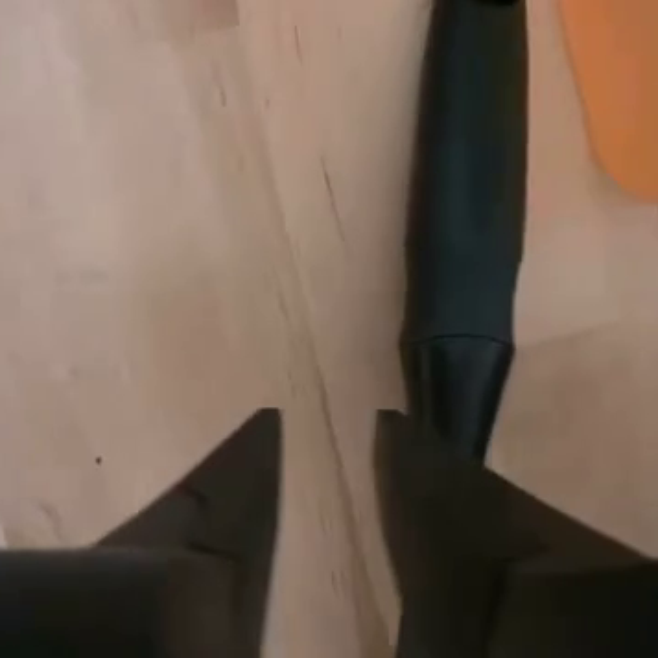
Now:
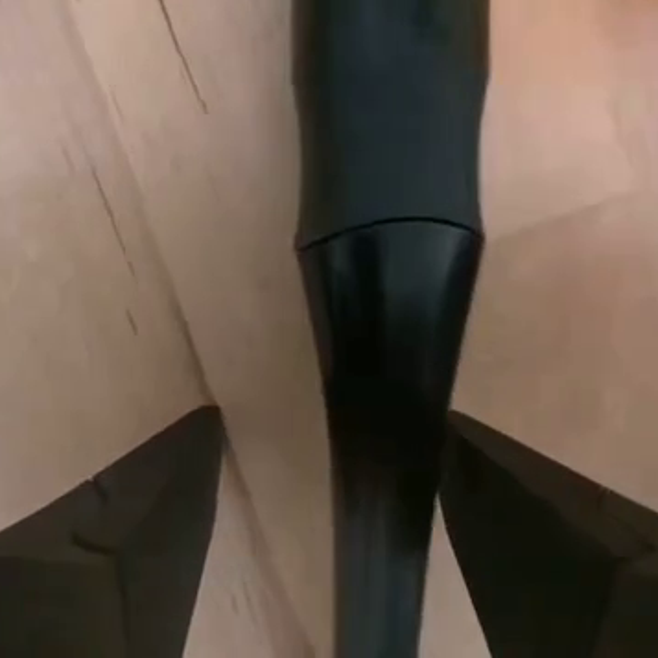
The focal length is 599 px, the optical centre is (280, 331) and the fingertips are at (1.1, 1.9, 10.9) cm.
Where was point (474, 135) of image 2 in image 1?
[512, 285]
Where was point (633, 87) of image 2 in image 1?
[621, 253]
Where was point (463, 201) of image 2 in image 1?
[501, 327]
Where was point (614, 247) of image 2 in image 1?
[605, 360]
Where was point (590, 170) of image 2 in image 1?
[588, 305]
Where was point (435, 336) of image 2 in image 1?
[483, 406]
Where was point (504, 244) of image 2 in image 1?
[528, 351]
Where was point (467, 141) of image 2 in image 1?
[506, 292]
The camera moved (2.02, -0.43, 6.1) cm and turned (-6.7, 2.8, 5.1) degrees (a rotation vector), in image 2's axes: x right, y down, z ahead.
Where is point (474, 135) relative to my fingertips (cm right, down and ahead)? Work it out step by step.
In image 1: (512, 285)
Lens distortion: small
With the camera's turn undone = (512, 285) rotated by (6.7, -2.8, -5.1) degrees = (475, 196)
Parallax in y = 196 - 135 = 61 px
Pixels from centre = 196 - 331 = -135 px
Depth = (focal length * move down - pixels from centre * move ahead) / parallax = (599 * (-0.43) - (-135) * 6.1) / 61 = (-257.57 - (-823.5)) / 61 = 565.93 / 61 = 9.3 cm
Right of the camera = (x - centre x) * depth / focal length = (474 - 280) * 9.3 / 599 = 3.0 cm
Down from the camera = (y - centre y) * depth / focal length = (135 - 331) * 9.3 / 599 = -3.0 cm
From the fingertips = (right, down, depth) - fingertips = (3.0, -3.0, 9.3) - (1.1, 1.9, 10.9) = (1.9, -4.9, -1.6) cm
Would closing now pinch that exact spot? no
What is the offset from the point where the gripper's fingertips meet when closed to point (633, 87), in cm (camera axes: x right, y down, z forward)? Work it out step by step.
In image 1: (621, 253)
Lens distortion: small
With the camera's turn undone = (621, 253) rotated by (6.7, -2.8, -5.1) degrees = (580, 154)
Parallax in y = 154 - 87 = 67 px
Pixels from centre = 154 - 331 = -177 px
Depth = (focal length * move down - pixels from centre * move ahead) / parallax = (599 * (-0.43) - (-177) * 6.1) / 67 = (-257.57 - (-1079.7)) / 67 = 822.13 / 67 = 12.3 cm
Right of the camera = (x - centre x) * depth / focal length = (633 - 280) * 12.3 / 599 = 7.2 cm
Down from the camera = (y - centre y) * depth / focal length = (87 - 331) * 12.3 / 599 = -5.0 cm
From the fingertips = (right, down, depth) - fingertips = (7.2, -5.0, 12.3) - (1.1, 1.9, 10.9) = (6.1, -6.9, 1.4) cm
Would closing now pinch that exact spot? no
